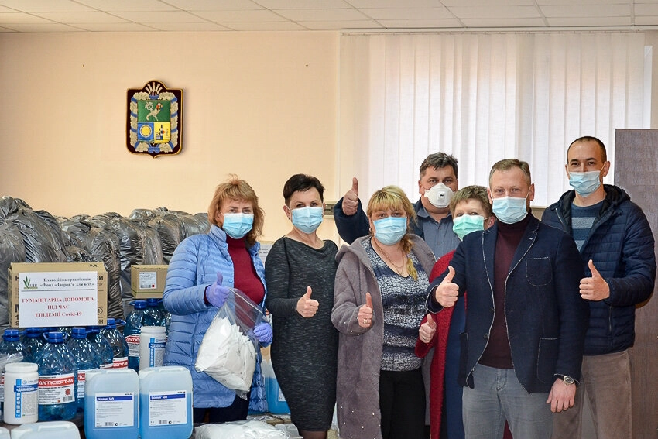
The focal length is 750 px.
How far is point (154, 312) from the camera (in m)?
3.076
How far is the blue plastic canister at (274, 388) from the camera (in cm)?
312.1
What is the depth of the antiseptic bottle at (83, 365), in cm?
246.9
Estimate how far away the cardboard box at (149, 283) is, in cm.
309.6
